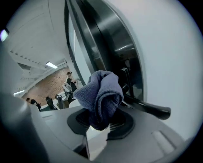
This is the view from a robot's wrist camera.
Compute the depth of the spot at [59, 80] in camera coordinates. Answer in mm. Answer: Looks like 2917 mm.
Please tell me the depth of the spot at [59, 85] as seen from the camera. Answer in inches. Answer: Approximately 116.0 in.
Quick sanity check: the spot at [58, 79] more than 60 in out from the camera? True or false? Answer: true
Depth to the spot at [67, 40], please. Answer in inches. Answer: It's 45.5 in away.
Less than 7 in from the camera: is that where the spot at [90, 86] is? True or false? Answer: true
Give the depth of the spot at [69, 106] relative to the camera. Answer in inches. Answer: The camera is 50.8 in from the spot at [69, 106].
